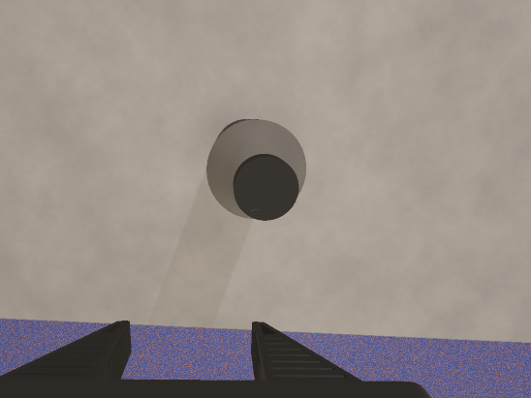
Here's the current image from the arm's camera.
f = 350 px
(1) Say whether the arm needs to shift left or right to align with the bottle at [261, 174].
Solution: right
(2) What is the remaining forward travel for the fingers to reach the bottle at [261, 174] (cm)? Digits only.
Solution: 5.1
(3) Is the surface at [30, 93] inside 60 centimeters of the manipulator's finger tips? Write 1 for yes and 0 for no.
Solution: 1
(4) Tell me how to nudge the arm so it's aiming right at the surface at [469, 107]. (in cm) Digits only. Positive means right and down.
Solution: (24.4, -8.6)
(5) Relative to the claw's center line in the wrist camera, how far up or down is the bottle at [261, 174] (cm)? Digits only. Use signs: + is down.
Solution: -5.0
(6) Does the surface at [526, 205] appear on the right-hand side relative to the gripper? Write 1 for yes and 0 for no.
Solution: 1
